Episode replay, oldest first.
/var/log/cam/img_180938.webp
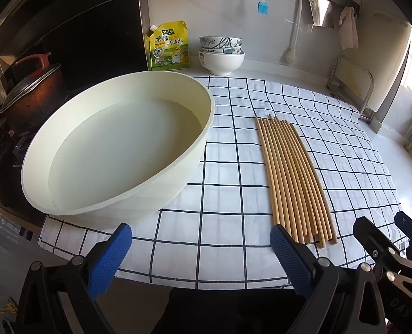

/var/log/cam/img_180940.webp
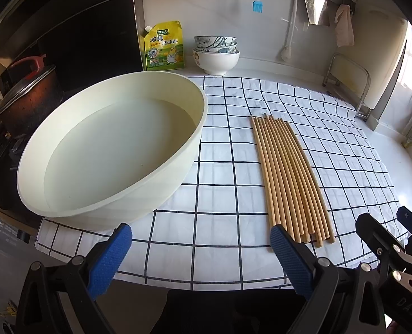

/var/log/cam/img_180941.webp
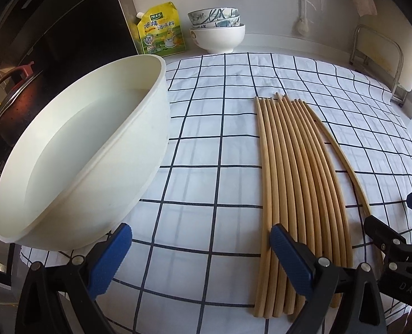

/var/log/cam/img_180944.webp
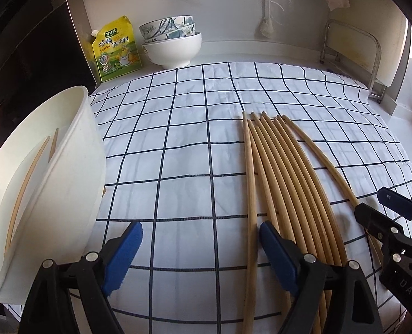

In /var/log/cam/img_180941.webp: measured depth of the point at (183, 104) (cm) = 23
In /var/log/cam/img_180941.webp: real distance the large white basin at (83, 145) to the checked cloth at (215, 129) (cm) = 17
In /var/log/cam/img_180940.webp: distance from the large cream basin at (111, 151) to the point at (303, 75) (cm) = 66
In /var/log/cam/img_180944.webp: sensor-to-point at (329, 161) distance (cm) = 15
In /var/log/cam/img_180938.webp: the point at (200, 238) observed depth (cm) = 17
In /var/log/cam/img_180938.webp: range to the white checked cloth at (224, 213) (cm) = 19
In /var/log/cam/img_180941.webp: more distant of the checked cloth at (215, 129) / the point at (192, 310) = checked cloth at (215, 129)
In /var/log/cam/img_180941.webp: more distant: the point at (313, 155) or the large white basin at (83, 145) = large white basin at (83, 145)
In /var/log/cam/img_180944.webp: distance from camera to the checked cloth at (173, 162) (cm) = 16
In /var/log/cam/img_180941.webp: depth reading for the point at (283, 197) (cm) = 13
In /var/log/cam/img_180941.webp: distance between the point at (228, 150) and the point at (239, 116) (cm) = 6
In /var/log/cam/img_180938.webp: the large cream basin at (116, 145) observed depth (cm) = 23
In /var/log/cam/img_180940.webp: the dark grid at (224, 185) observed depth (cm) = 21
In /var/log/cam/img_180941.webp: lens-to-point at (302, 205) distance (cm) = 12
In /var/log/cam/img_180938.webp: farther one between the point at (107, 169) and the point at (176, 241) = point at (107, 169)
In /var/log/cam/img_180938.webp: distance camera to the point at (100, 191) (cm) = 18
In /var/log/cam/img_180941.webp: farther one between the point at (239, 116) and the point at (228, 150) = point at (239, 116)
